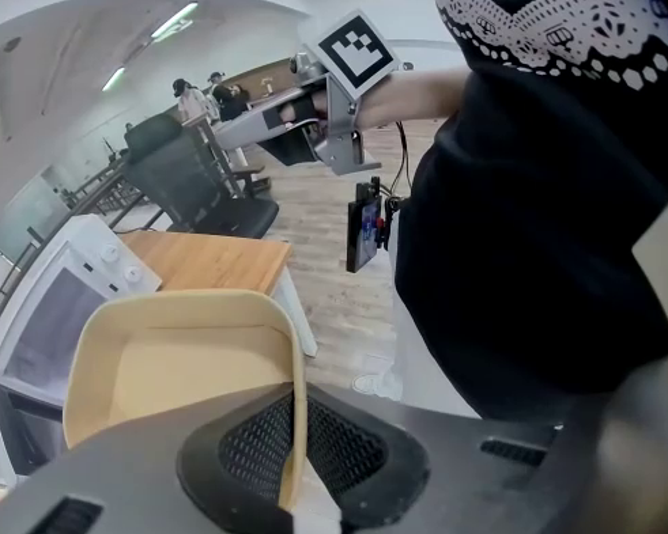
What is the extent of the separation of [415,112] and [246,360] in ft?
0.948

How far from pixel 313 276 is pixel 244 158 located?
84.72 inches

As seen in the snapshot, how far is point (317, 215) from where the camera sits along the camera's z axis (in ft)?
5.659

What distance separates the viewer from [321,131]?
8.62 inches

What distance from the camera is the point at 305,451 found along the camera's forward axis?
79 millimetres

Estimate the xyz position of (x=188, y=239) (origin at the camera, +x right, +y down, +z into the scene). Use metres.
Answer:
(-0.445, -0.093, 0.537)

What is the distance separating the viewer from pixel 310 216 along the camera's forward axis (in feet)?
5.654

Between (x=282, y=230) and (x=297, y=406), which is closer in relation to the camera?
(x=297, y=406)

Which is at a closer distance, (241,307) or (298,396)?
(298,396)

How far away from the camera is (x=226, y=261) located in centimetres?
45.2

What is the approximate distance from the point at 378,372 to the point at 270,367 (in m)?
0.940

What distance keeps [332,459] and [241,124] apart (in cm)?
26.0

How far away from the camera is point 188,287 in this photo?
41.0 centimetres

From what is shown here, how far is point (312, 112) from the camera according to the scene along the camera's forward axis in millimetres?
175

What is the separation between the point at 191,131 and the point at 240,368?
1.426 metres

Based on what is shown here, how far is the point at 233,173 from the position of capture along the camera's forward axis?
1112 millimetres

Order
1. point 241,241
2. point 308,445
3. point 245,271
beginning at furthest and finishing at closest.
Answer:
point 241,241
point 245,271
point 308,445

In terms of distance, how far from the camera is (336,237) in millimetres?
1530

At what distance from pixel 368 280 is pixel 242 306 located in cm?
116.6

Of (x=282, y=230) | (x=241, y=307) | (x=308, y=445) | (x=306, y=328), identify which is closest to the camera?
(x=308, y=445)

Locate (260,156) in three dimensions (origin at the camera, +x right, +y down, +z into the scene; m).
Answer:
(-1.082, -1.743, 2.877)

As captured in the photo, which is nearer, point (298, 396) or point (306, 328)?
point (298, 396)

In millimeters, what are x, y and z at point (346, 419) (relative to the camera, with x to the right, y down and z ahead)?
(7, 58, 67)
